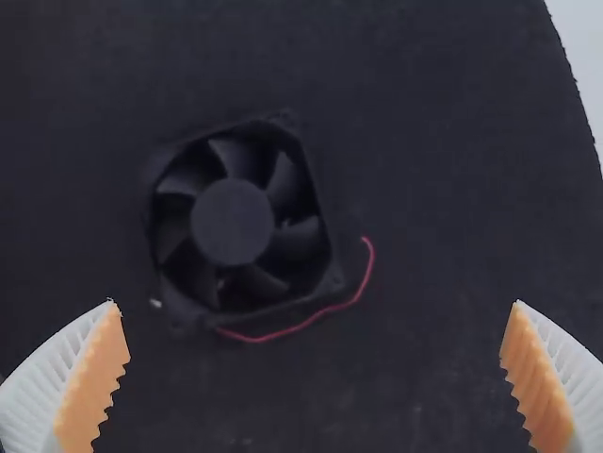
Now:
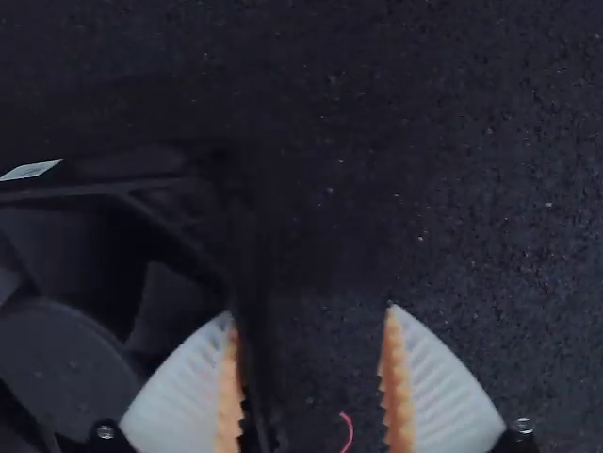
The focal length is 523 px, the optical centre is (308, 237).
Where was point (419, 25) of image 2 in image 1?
[375, 69]
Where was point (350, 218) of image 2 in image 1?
[364, 146]
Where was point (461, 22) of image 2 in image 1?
[391, 65]
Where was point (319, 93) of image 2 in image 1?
[344, 100]
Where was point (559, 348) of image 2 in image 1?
[481, 198]
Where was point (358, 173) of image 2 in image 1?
[364, 127]
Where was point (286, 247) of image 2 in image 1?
[341, 162]
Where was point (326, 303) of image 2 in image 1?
[361, 186]
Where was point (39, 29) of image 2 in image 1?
[221, 84]
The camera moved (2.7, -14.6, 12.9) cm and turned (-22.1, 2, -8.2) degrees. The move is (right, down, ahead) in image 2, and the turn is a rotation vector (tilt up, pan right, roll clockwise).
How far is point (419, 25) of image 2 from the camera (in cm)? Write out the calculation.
In image 1: (375, 69)
Lens distortion: too large to triangulate
Estimated depth ≈ 10.0 cm
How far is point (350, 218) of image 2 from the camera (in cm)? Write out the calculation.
In image 1: (364, 146)
Lens distortion: small
With the camera's turn undone = (364, 146) rotated by (22.1, -2, 8.2) degrees = (383, -78)
Shift in y = -78 - 218 = -296 px
Pixels from centre = -78 - 237 = -315 px
Depth = (focal length * move down - pixels from centre * move ahead) / shift = (523 * (-14.6) - (-315) * 12.9) / (-296) = (-7635.8 - (-4063.5)) / (-296) = -3572.3 / (-296) = 12.1 cm
